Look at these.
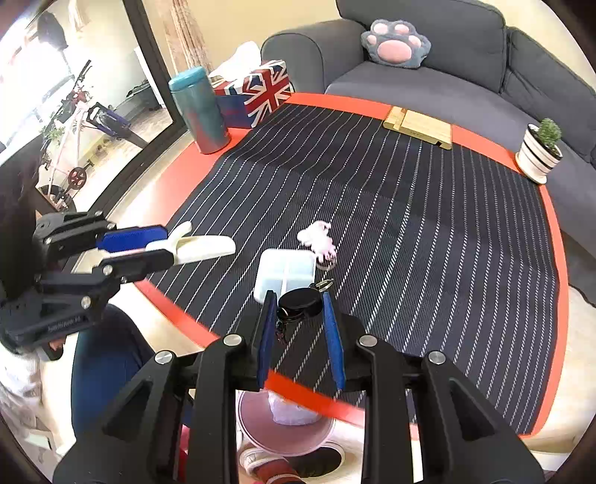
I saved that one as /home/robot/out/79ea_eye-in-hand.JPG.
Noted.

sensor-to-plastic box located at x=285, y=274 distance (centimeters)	21.8
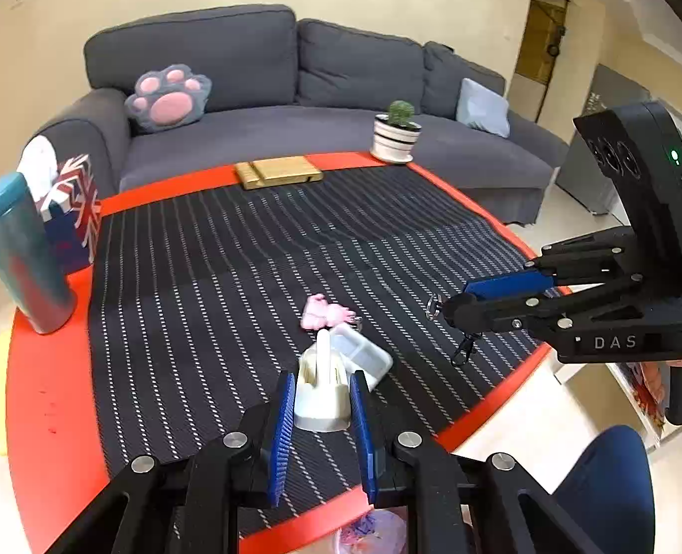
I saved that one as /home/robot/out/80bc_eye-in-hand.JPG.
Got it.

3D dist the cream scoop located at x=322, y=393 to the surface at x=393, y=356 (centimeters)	15.6
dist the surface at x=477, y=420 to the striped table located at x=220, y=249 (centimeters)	31.4
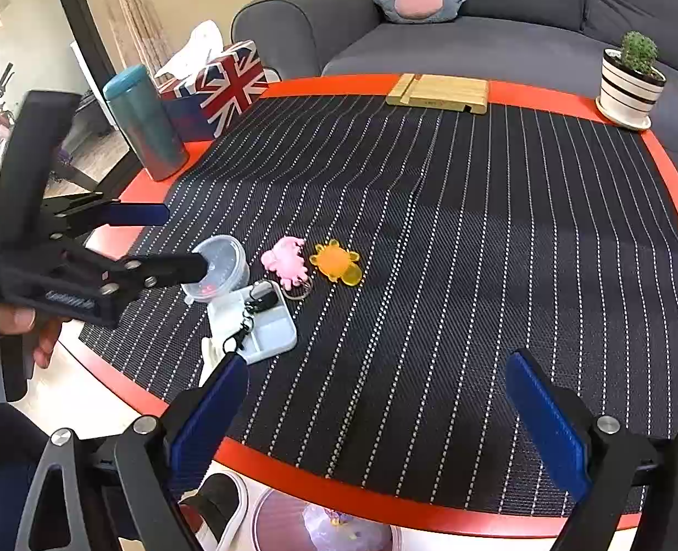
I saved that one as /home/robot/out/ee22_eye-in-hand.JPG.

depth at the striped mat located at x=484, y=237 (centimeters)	24.6
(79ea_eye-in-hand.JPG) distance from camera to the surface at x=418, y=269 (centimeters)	21.8
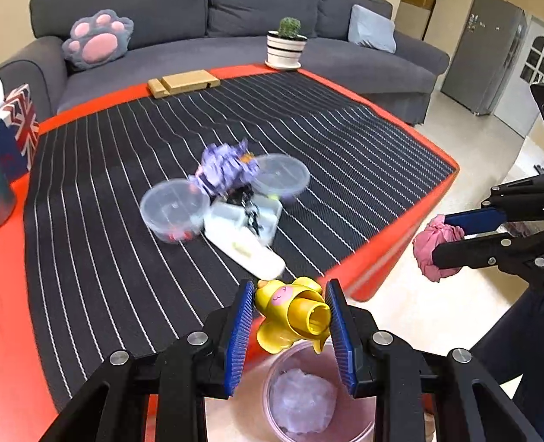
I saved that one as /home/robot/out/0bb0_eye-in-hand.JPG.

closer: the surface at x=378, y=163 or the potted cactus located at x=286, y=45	surface at x=378, y=163
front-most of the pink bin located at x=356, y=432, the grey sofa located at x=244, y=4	pink bin
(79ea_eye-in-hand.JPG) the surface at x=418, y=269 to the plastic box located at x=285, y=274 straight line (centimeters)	14.0
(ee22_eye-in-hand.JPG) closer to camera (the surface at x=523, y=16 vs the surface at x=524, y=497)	surface at x=524, y=497
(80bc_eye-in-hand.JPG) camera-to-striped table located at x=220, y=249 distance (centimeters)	32.6
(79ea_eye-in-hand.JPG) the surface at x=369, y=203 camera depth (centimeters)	26.3
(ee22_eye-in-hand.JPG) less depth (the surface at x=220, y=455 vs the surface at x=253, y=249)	surface at x=220, y=455
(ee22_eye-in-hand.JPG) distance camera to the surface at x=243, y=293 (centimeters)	24.3
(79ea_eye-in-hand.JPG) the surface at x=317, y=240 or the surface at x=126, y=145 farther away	surface at x=126, y=145
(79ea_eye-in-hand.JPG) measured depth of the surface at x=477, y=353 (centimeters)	15.9
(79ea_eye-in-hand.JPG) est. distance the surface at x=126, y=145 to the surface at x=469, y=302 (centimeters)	244.7
